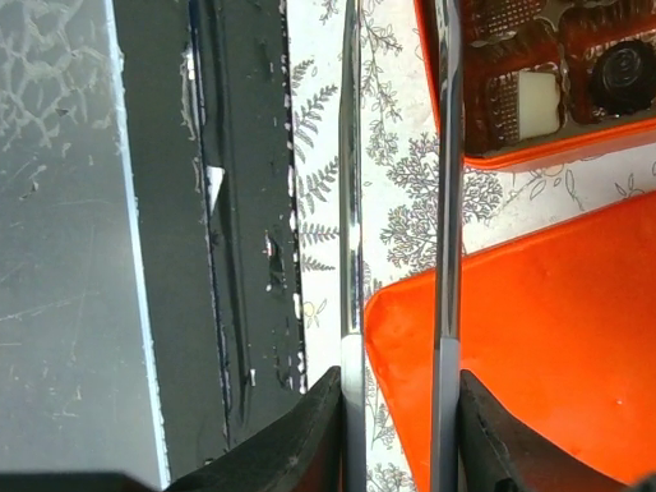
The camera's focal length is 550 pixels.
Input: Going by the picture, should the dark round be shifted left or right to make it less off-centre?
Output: left
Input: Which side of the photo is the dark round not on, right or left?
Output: left
